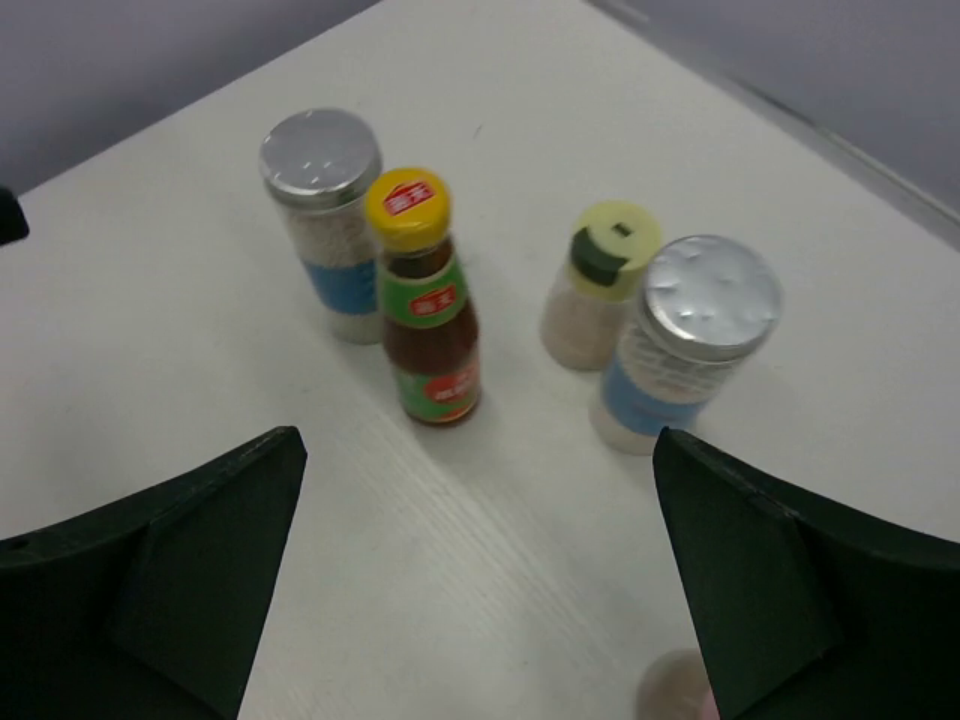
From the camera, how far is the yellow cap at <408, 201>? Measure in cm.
around 21.5 cm
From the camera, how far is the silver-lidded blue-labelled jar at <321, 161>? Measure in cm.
around 27.6 cm
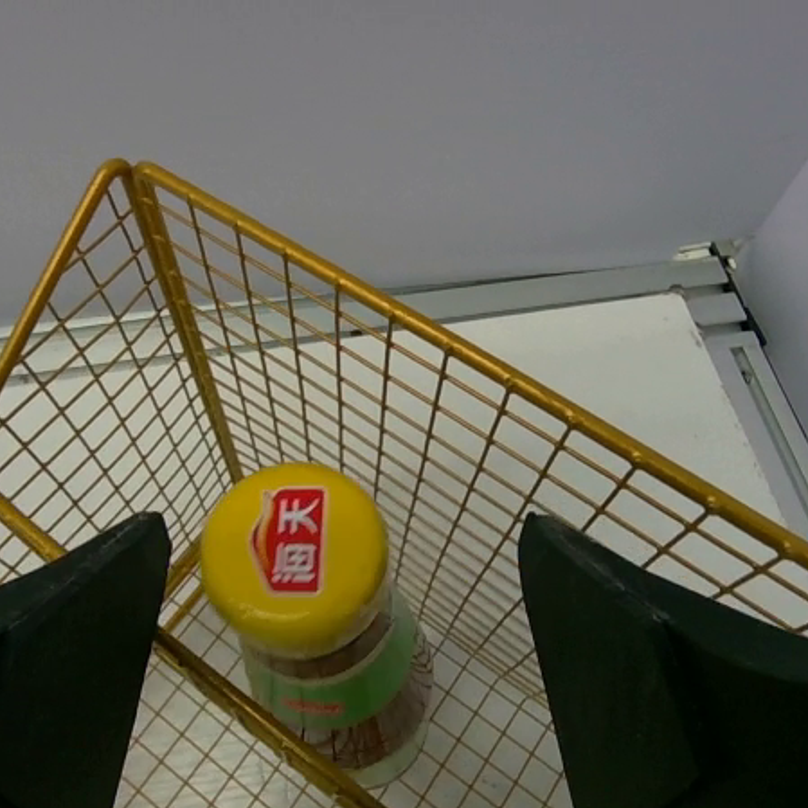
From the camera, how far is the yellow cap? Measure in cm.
around 12.4 cm
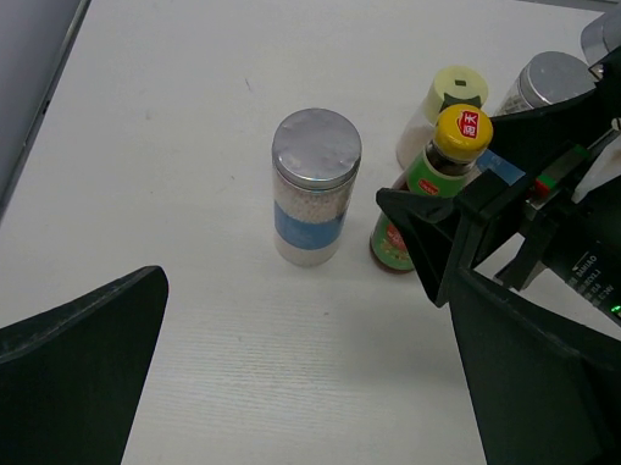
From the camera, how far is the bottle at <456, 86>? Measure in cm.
around 38.9 cm
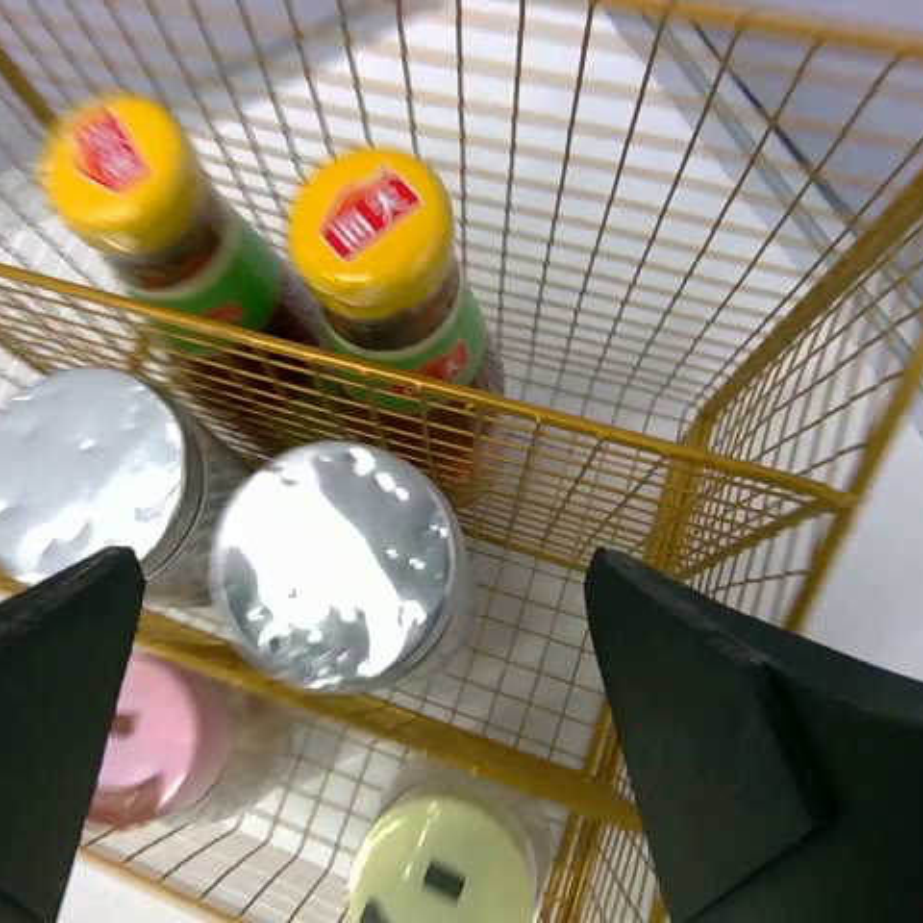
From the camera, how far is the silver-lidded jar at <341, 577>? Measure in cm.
around 17.3 cm
